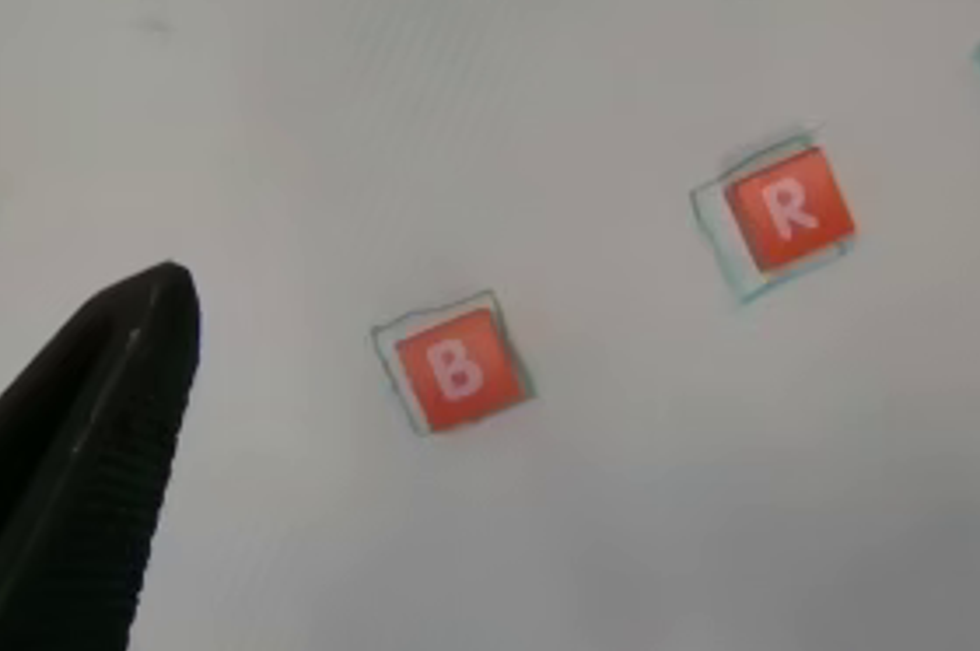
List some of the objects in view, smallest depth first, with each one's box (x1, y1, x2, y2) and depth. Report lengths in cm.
1. orange letter block: [396, 308, 525, 434], 33.9 cm
2. orange letter block: [728, 147, 854, 273], 34.6 cm

